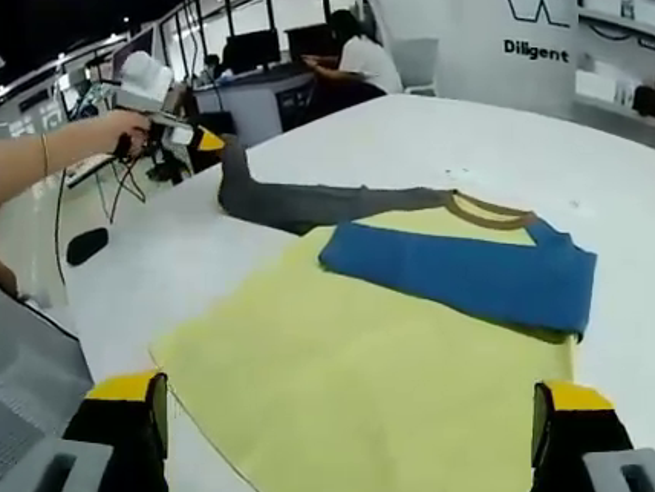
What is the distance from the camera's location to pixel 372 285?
33.0cm

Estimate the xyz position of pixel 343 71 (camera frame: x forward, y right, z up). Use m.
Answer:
(1.953, 0.100, 1.175)

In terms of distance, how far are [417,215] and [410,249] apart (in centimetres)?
7.7

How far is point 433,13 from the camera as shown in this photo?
1951mm

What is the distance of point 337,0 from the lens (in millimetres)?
2945

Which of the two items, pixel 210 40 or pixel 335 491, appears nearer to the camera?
pixel 335 491

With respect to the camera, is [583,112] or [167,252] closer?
[167,252]

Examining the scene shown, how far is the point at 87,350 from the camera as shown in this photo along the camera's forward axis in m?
0.30

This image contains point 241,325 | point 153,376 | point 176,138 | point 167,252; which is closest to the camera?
point 153,376

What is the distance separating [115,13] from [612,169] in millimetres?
6591

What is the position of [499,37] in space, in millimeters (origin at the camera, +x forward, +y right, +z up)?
(1872, 1333, 1622)

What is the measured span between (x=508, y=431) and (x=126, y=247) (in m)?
0.57

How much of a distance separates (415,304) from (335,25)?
221.9cm

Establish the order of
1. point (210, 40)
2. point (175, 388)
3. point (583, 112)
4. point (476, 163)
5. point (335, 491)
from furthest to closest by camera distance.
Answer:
1. point (210, 40)
2. point (583, 112)
3. point (476, 163)
4. point (175, 388)
5. point (335, 491)

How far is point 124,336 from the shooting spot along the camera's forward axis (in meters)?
0.31

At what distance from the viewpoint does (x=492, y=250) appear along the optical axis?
338 mm

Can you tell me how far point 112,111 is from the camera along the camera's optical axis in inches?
12.82

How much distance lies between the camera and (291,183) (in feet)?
1.86

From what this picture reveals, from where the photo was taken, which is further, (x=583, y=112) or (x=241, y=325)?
(x=583, y=112)

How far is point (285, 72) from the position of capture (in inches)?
90.22

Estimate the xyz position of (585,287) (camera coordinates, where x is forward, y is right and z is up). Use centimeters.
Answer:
(26.0, 27.1, -4.7)

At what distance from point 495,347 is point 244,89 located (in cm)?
241.5

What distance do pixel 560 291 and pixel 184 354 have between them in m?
0.38
